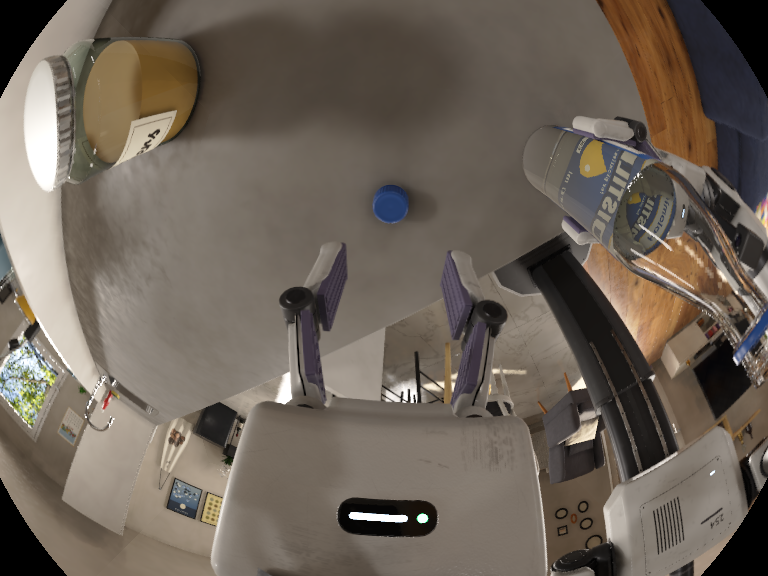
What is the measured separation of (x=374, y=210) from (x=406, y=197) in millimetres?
30

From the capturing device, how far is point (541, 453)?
8.119 feet

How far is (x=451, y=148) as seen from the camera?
0.191m

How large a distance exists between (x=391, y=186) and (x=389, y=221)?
31 mm

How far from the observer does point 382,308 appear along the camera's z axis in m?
0.312

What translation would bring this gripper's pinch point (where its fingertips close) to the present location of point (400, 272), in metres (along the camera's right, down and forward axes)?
(0.012, -0.011, 0.140)

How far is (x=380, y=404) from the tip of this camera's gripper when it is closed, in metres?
0.084

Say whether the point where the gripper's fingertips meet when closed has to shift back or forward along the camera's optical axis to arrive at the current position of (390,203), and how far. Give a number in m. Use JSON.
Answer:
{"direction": "forward", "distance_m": 0.073}

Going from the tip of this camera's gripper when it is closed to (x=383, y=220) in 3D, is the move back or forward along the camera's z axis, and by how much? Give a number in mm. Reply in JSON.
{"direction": "forward", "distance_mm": 84}

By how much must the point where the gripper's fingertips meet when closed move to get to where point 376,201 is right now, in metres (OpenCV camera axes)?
(-0.012, -0.067, 0.073)

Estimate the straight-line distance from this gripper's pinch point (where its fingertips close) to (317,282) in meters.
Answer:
0.044

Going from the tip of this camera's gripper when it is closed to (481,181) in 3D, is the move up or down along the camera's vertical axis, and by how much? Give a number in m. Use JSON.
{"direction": "up", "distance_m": 0.090}

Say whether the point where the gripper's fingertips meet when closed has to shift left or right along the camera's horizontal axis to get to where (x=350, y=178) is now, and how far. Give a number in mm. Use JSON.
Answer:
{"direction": "left", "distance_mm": 35}

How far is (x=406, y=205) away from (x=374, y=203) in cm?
2.7

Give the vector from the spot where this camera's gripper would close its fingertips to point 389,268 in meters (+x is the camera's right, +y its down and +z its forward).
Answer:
(0.000, -0.015, 0.137)

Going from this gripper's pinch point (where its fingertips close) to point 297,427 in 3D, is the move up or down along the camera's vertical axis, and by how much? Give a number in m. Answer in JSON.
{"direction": "down", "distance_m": 0.037}

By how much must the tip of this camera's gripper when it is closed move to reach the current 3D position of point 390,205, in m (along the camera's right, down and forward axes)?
(0.000, -0.064, 0.074)

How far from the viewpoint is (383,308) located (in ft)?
1.022

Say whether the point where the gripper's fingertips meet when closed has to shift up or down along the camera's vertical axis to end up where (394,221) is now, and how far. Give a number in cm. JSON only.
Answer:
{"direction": "up", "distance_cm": 5.2}

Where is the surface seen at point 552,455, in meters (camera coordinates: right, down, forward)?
(1.724, 1.714, 1.849)
